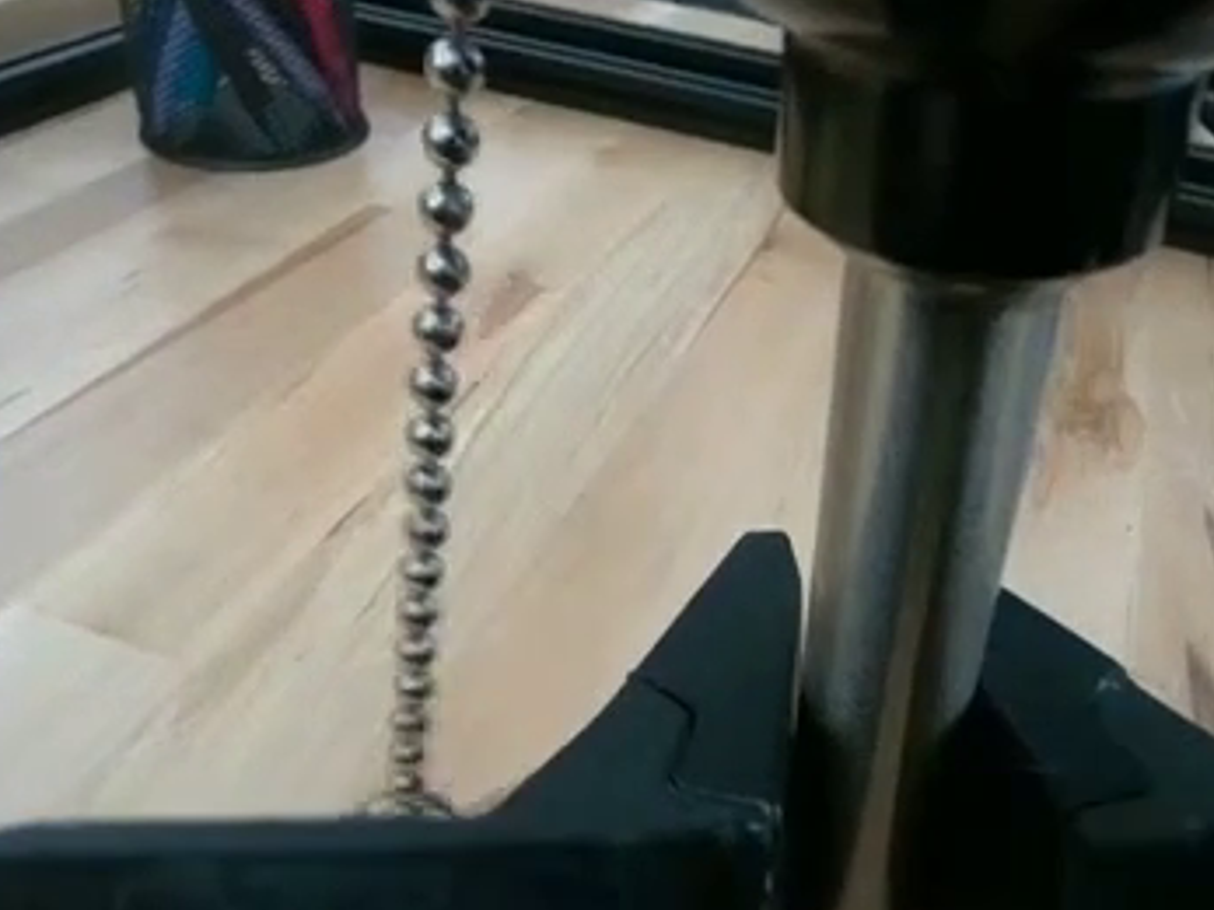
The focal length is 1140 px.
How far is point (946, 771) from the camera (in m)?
0.074
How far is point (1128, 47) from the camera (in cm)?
5.2
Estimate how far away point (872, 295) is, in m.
0.063
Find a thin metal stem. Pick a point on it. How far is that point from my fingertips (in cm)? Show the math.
Where the fingertips would meet: at (846, 601), depth ≈ 11.0 cm
Thin metal stem: at (914, 572), depth ≈ 6.8 cm
Ahead = object depth - fingertip depth = 6.8 - 11.0 = -4.2 cm
Right of the fingertips ≈ 0.0 cm
Down from the fingertips ≈ -0.9 cm
Distance = √(ahead² + right² + down²) = √((-4.2)² + 0.0² + (-0.9)²) = 4.3 cm
